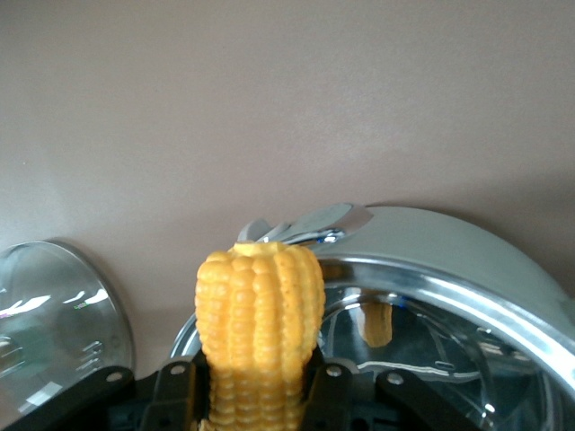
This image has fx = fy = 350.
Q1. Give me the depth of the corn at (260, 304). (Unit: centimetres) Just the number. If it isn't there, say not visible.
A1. 12.3

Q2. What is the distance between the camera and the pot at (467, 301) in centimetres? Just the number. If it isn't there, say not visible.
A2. 13.8

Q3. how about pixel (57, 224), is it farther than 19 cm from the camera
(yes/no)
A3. yes

